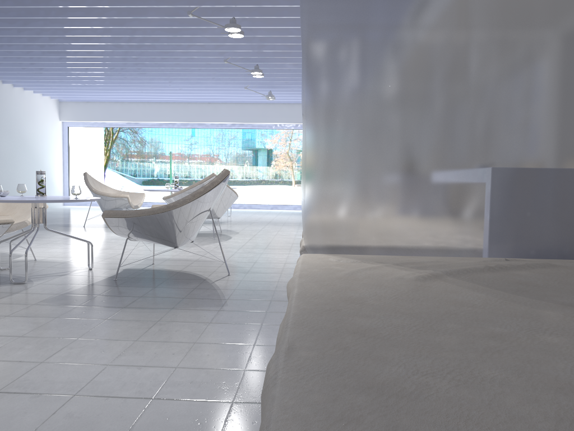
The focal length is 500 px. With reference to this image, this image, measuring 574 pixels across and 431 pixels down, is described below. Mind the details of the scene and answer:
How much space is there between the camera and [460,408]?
1.99ft

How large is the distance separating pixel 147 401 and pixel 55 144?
11.4 meters

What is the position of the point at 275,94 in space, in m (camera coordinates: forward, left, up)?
(10.30, 0.24, 2.52)

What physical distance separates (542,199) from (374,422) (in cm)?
174

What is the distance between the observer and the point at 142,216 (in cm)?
315

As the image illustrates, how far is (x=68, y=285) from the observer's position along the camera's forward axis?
10.2ft

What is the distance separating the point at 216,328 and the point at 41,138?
1029 cm

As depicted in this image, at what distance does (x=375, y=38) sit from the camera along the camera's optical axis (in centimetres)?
202

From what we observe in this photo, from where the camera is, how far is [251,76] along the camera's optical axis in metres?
8.58

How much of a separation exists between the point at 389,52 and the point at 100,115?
1089 cm

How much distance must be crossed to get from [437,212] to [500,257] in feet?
1.00

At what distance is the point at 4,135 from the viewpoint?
380 inches

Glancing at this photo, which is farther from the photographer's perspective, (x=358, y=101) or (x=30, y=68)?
(x=30, y=68)

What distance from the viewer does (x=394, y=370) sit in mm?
732

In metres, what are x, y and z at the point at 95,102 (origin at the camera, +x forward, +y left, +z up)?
(11.63, 4.48, 2.63)

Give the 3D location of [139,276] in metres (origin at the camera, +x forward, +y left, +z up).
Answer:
(3.46, 1.02, -0.42)

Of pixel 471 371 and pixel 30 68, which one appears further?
pixel 30 68

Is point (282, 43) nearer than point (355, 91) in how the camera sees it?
No

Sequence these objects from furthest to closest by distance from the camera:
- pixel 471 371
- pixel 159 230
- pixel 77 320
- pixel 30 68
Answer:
pixel 30 68
pixel 159 230
pixel 77 320
pixel 471 371

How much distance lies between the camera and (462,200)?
205 centimetres

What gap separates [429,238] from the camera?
2069 millimetres

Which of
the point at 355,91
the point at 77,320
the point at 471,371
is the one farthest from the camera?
the point at 77,320

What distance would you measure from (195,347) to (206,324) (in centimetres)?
32
